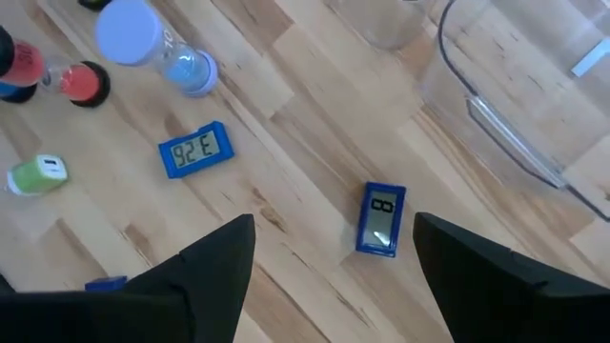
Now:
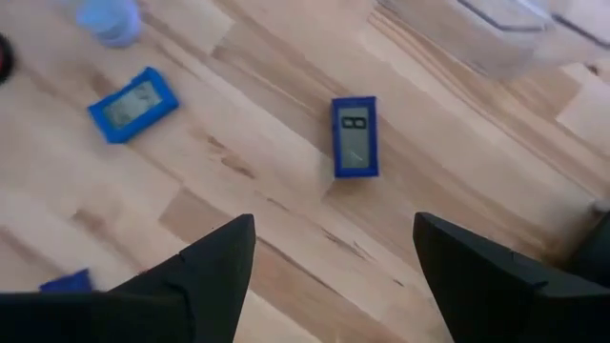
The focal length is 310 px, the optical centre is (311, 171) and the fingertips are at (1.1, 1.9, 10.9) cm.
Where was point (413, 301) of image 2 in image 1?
out of view
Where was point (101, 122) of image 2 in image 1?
[167, 158]
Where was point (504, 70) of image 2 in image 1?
[527, 188]
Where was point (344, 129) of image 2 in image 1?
[372, 209]
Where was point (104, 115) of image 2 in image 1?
[170, 153]
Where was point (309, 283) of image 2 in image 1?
[311, 333]
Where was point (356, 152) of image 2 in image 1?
[379, 232]
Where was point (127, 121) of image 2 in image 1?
[187, 162]
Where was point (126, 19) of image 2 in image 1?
[206, 78]
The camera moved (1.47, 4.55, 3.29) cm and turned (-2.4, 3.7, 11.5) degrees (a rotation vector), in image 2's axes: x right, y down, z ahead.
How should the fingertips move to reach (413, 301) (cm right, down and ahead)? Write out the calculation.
In image 1: out of view, so can't triangulate
Depth ≈ 26.1 cm
Right of the camera ≈ 8.7 cm
Down from the camera ≈ 11.1 cm
Offset = (right, down, depth) - fingertips = (8.7, 11.1, 26.1) - (1.1, 1.9, 10.9) = (7.6, 9.2, 15.2) cm
Would closing now pinch that exact spot? no
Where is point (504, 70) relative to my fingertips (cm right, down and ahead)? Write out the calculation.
In image 1: (527, 188)
Lens distortion: small
Without the rotation = (527, 188) rotated by (2.4, -3.7, -11.5) degrees = (497, 135)
Shift in y = 135 - 70 = 65 px
Pixels from centre = 135 - 171 = -36 px
Depth = (focal length * move down - pixels from centre * move ahead) / shift = (310 * 4.55 - (-36) * 3.29) / 65 = (1410.5 - (-118.44)) / 65 = 1528.94 / 65 = 23.5 cm
Right of the camera ≈ 14.9 cm
Down from the camera ≈ -7.7 cm
Offset = (right, down, depth) - fingertips = (14.9, -7.7, 23.5) - (1.1, 1.9, 10.9) = (13.8, -9.6, 12.6) cm
Would closing now pinch that exact spot? no
